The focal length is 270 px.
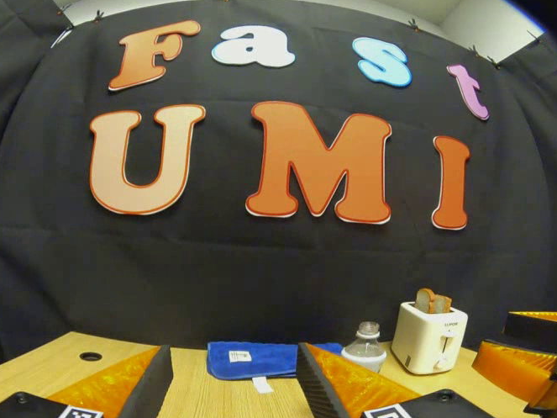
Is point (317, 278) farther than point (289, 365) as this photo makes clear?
Yes

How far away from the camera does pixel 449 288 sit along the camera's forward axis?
604 millimetres

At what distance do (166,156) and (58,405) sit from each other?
0.606m

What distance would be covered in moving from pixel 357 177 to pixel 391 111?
25.4 centimetres

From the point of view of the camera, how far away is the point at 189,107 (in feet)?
1.937

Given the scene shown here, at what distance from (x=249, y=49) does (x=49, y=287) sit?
921 mm

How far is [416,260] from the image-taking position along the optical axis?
60.3 centimetres

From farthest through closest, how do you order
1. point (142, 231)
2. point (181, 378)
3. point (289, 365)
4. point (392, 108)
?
point (392, 108)
point (142, 231)
point (289, 365)
point (181, 378)

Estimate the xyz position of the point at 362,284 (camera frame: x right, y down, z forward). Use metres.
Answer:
(0.204, 0.195, 0.592)

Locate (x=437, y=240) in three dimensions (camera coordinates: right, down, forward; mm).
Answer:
(419, 79, 611)

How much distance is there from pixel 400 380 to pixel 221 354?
412 millimetres

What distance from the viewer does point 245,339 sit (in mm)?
579

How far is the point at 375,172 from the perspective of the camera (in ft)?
2.016

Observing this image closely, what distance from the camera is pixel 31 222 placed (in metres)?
0.464

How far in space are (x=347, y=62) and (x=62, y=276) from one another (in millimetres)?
1038

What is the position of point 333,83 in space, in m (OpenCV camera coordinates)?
(0.164, -0.393, 0.663)

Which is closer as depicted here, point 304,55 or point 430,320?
point 430,320

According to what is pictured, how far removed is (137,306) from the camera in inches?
21.47

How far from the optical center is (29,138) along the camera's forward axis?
0.465 m

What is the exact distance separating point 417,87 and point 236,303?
861 mm

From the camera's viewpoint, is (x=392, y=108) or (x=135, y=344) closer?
(x=135, y=344)

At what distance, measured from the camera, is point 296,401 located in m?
0.362

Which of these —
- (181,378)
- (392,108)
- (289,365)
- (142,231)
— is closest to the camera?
(181,378)
